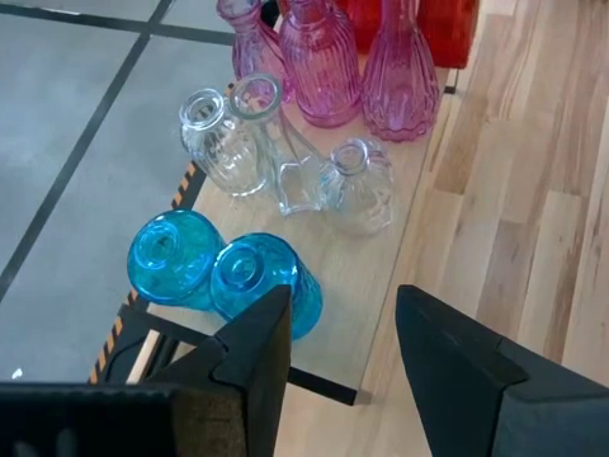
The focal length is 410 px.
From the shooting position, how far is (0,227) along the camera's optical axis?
1757mm

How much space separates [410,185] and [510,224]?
0.610 ft

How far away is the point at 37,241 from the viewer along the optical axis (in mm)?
1689

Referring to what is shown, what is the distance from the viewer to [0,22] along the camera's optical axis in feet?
7.709

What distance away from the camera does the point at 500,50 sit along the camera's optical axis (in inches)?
21.85

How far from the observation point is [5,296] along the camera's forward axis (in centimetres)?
161.7

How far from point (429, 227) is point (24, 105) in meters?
2.257

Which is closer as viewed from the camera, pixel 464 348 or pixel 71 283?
pixel 464 348

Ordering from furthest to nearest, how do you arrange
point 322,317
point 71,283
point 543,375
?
point 71,283 → point 322,317 → point 543,375

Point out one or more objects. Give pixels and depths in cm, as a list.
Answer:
- blue vases (221, 267): 25.1 cm

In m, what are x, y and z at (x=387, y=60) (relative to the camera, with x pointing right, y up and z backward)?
(0.067, 0.134, -0.327)

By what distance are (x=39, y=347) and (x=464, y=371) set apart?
5.848 ft

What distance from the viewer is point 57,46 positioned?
2.161m

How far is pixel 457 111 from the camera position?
1.756ft

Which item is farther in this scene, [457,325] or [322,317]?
[322,317]

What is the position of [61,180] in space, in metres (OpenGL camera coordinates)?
(-1.056, 0.207, -1.796)

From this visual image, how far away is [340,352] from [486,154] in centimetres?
33.3

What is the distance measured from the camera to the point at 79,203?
5.638ft
